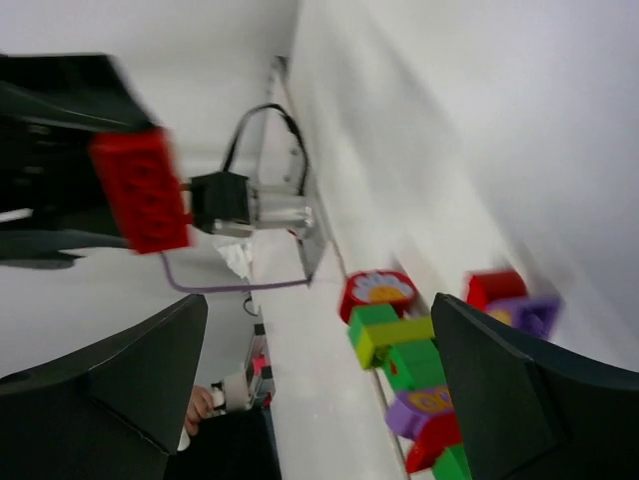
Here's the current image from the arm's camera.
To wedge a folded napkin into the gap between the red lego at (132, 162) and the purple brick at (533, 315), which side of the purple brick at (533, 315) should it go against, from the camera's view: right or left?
left
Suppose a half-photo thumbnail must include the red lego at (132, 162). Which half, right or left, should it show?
left
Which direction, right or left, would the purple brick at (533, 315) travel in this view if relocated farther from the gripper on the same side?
right
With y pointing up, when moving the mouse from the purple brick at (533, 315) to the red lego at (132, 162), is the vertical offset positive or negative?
positive
